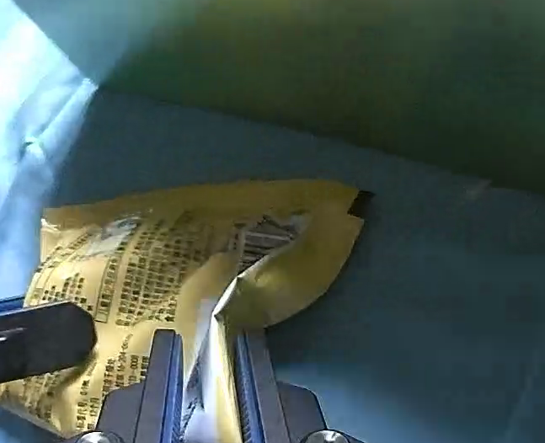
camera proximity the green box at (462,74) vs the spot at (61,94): The green box at (462,74).
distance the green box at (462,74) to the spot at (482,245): 1.7 inches.
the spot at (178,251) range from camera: 5.7 inches.
